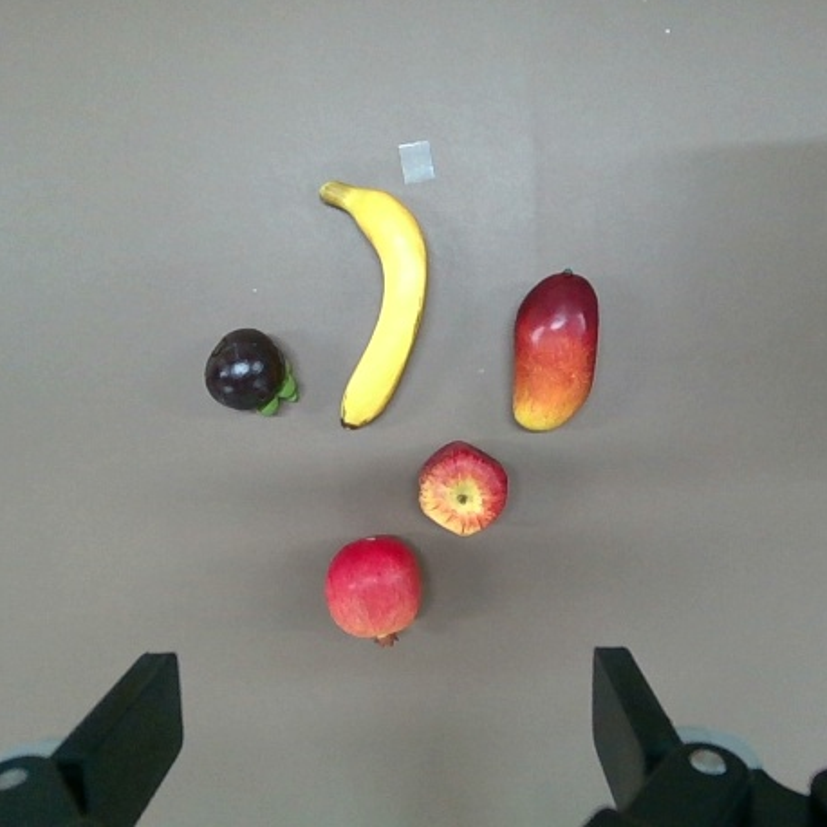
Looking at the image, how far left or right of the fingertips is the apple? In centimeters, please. right 3cm
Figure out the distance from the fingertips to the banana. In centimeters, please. around 39cm
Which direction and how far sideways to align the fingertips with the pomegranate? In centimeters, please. left 4cm
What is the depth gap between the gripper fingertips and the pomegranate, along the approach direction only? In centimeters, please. around 36cm
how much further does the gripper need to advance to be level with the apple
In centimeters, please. around 36cm
